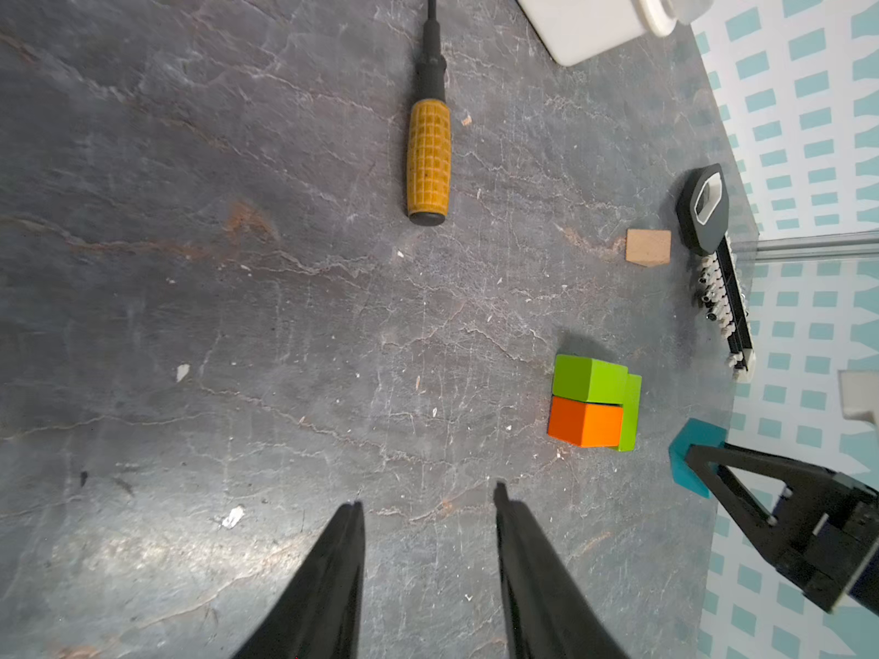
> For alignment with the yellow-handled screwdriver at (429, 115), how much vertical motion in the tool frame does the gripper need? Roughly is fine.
Nudge it 90 mm up.
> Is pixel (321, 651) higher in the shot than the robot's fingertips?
No.
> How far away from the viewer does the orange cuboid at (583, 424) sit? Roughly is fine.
It's 264 mm away.
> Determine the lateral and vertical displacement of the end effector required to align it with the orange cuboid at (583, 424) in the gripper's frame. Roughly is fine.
Move 113 mm to the right and 93 mm down.
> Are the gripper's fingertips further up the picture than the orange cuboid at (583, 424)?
No.
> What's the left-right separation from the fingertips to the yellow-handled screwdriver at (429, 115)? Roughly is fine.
It's 2 mm to the right.
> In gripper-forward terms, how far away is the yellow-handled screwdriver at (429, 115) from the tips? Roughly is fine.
About 141 mm, forward only.
